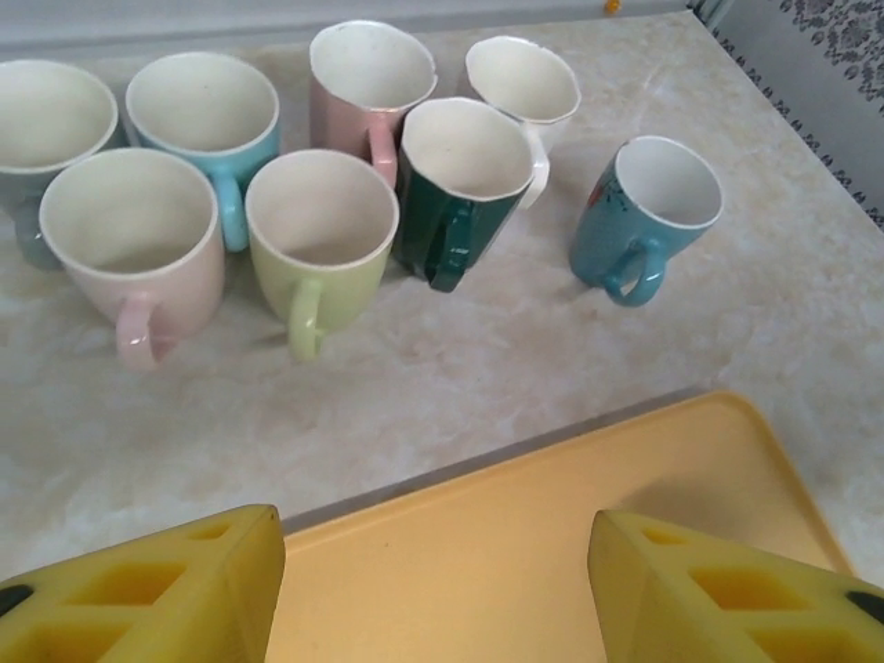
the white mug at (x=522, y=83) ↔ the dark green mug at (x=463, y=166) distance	9 centimetres
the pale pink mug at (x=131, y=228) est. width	8 centimetres
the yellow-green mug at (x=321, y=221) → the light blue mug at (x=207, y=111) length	10 centimetres
